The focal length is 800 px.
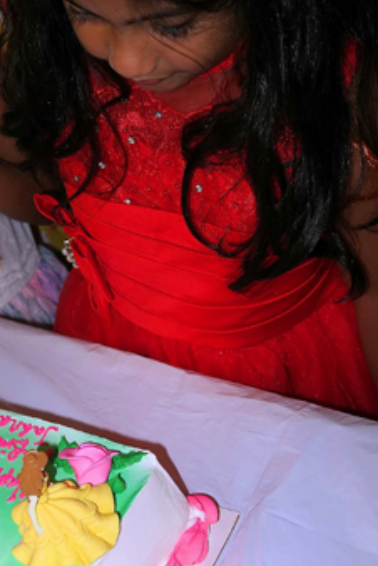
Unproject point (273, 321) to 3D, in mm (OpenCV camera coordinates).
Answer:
(105, 49, 1021)

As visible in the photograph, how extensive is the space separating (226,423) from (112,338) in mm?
337

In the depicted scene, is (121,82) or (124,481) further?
(121,82)

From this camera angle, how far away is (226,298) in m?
0.99

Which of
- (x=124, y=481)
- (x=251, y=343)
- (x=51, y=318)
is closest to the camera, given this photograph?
(x=124, y=481)

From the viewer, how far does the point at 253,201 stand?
92cm

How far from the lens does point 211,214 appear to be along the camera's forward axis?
0.95 metres

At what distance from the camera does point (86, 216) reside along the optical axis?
3.39 ft

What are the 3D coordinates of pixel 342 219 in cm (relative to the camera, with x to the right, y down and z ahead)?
(17, -7, 92)

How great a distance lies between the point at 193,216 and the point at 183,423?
9.7 inches

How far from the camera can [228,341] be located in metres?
1.04

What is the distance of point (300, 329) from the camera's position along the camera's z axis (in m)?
1.08

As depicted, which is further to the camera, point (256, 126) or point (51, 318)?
point (51, 318)

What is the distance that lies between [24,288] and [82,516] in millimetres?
782

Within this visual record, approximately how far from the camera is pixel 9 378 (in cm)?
97

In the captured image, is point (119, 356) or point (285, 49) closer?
point (285, 49)

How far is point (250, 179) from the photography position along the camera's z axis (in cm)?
86

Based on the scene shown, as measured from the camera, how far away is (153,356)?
1.13 m

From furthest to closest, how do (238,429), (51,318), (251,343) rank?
1. (51,318)
2. (251,343)
3. (238,429)

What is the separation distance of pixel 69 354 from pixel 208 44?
422 mm

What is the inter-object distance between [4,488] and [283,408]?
0.32 meters

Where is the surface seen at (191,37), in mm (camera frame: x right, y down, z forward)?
(1, -221, 738)

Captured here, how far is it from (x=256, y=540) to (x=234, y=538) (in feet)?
0.07
